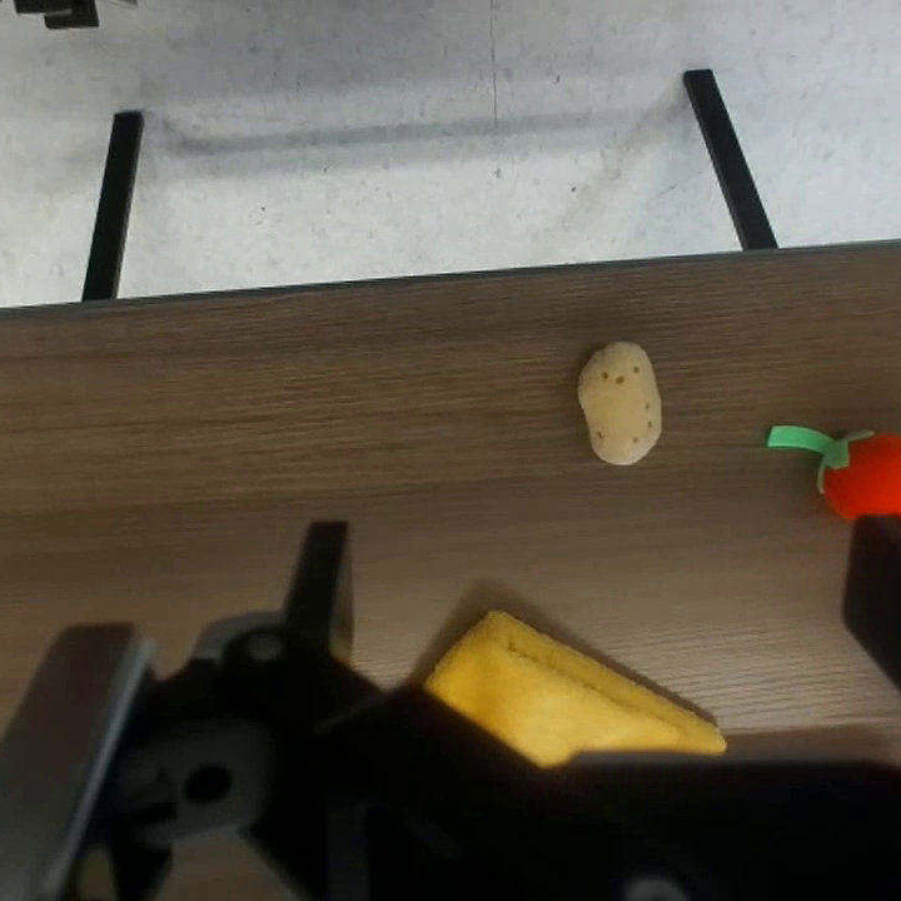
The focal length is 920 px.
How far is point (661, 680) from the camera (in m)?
0.536
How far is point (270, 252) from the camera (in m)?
1.137
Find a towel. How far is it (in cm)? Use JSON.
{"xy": [561, 701], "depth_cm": 51.6}
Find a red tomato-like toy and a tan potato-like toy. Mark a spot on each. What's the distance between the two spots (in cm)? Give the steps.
Red tomato-like toy: at (884, 479), depth ≈ 44.9 cm
Tan potato-like toy: at (622, 403), depth ≈ 43.2 cm
Difference in the image plane ≈ 13.6 cm
Depth difference = 44.9 − 43.2 = 1.7 cm
Straight-line distance = √(difference in the image plane² + depth difference²) = √(13.6² + 1.7²) = 13.7 cm
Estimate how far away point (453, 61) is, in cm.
105.4
